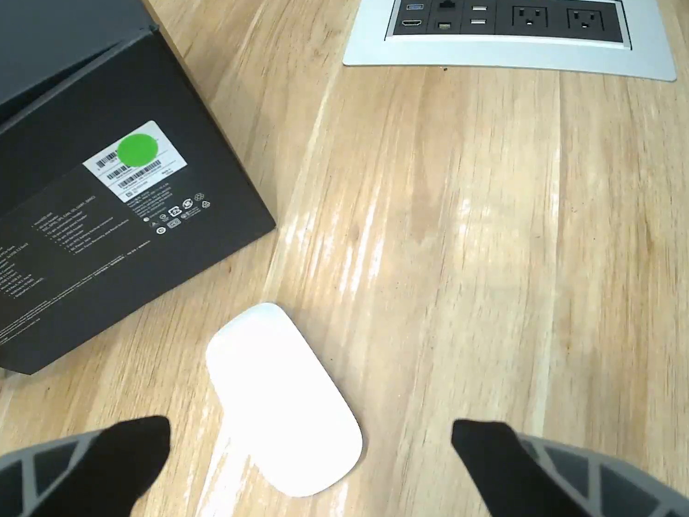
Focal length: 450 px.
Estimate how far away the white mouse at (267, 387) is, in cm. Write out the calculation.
Real size ≈ 11.2 cm
Endpoints: (226, 324), (332, 484)
Size in pixels = sqrt((332 - 226)^2 + (484 - 324)^2) = 192 px
Distance = focal length * real size / size in pixels = 450 * 11.2 / 192 = 26.2 cm
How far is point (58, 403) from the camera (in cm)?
29.6
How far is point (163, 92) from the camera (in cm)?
18.7
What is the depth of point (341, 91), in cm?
33.7
